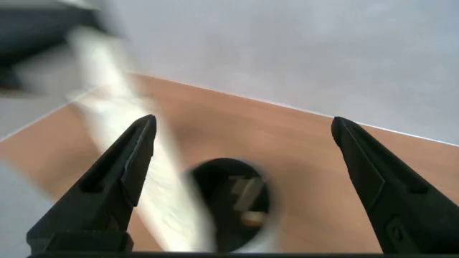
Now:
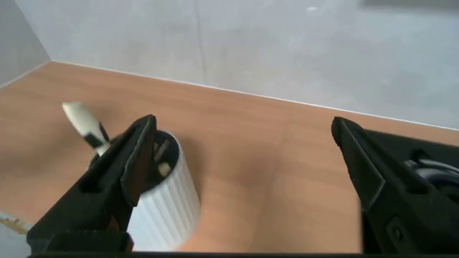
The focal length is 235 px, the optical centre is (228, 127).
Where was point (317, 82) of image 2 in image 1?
[421, 106]
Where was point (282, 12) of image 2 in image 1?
[388, 21]
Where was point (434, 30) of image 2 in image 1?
out of view
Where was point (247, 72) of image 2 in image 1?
[327, 90]
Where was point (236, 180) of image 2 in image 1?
[317, 223]
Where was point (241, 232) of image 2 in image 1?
out of view
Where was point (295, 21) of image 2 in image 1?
[404, 32]
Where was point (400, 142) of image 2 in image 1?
out of view
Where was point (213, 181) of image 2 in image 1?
[289, 220]
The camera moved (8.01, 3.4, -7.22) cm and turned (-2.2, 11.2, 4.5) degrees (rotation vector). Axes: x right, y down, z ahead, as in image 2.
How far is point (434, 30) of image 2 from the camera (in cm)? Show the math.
In image 1: out of view, so can't triangulate
Depth by eye ≈ 54.6 cm
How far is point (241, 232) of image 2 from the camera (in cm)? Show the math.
In image 1: out of view, so can't triangulate
Depth by eye ≈ 48.0 cm
